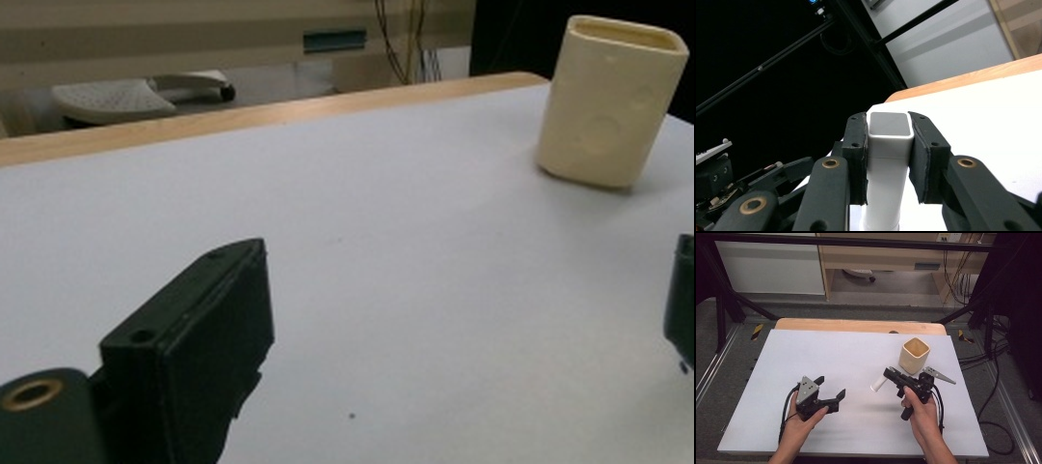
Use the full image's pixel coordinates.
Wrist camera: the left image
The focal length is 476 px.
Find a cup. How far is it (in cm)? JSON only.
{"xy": [610, 101], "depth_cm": 33.1}
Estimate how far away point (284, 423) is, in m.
0.193
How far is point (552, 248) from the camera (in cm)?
30.6
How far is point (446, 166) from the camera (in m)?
0.381
